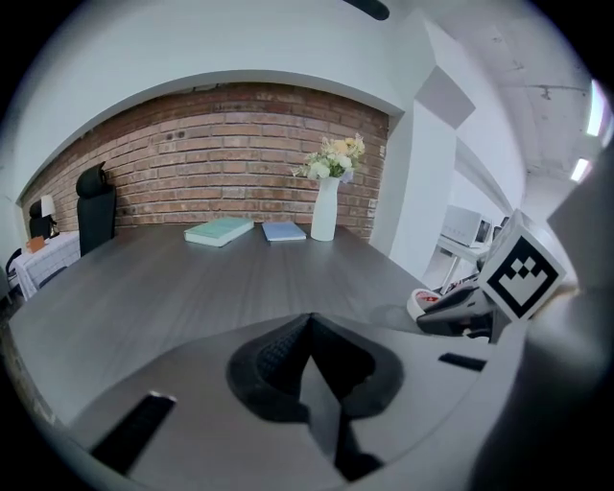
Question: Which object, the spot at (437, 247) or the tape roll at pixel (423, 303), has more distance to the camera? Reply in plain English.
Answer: In terms of distance to the camera, between the spot at (437, 247) and the tape roll at pixel (423, 303) the larger belongs to the spot at (437, 247).

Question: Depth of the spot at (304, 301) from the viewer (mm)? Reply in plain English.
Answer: Relative to the camera, the spot at (304, 301) sits at a depth of 256 mm.

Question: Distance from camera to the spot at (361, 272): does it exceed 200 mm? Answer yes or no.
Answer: Yes.

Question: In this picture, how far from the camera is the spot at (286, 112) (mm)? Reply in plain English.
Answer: The distance from the camera to the spot at (286, 112) comes out to 521 mm.

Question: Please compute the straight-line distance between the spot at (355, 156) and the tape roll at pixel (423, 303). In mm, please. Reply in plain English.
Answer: The distance from the spot at (355, 156) to the tape roll at pixel (423, 303) is 476 mm.

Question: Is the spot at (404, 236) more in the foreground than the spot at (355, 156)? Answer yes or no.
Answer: No.

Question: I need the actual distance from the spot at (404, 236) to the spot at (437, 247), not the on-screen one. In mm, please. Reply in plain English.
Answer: The distance separating the spot at (404, 236) and the spot at (437, 247) is roughly 723 mm.

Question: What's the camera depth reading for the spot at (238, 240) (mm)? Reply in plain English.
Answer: From the lens, the spot at (238, 240) is about 480 mm away.

